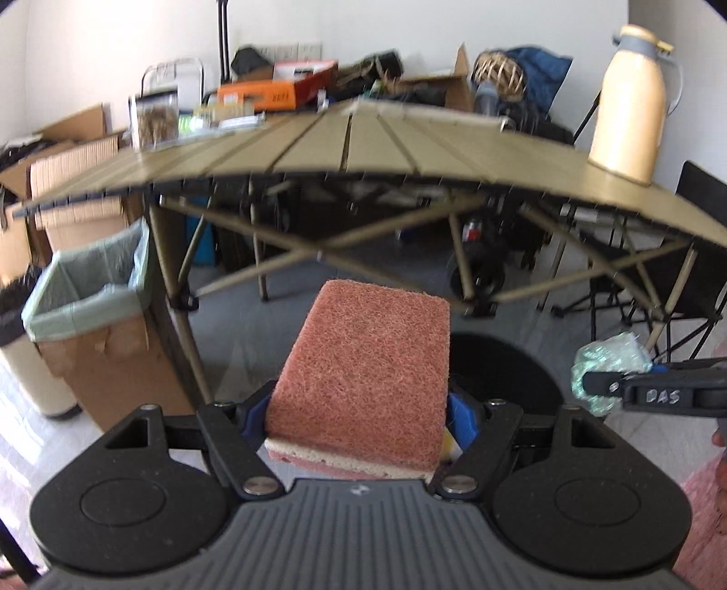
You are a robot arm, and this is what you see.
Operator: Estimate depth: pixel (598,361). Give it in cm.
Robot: Maybe 20.7 cm.
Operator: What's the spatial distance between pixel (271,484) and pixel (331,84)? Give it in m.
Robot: Around 1.061 m, point to point.
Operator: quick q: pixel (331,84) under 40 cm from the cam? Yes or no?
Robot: no
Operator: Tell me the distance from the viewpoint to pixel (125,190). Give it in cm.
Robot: It's about 24.3 cm away.
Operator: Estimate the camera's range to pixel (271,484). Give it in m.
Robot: Roughly 0.061 m from the viewpoint.
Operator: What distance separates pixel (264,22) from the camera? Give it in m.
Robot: Pixel (264,22) sits about 0.913 m away.
